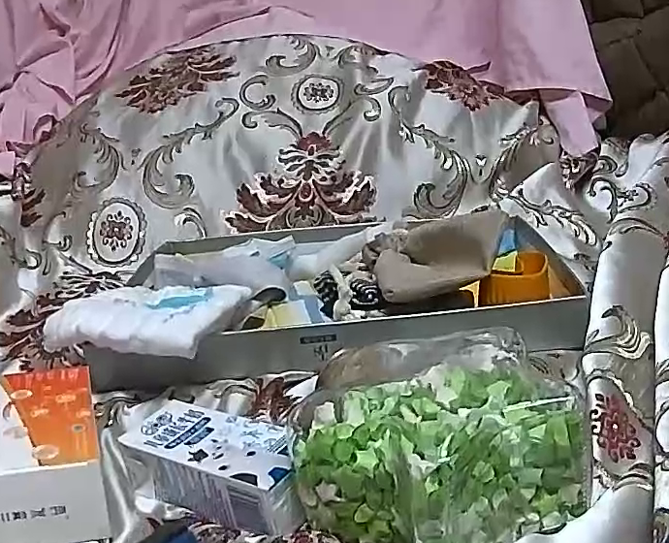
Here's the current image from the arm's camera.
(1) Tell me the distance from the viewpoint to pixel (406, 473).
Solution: around 29.4 centimeters
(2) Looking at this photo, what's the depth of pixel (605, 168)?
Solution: around 82.7 centimeters
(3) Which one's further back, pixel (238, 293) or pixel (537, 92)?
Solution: pixel (537, 92)
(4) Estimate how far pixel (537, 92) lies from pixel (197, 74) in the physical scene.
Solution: around 43.2 centimeters
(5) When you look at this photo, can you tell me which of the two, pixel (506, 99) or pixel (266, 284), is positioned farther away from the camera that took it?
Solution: pixel (506, 99)
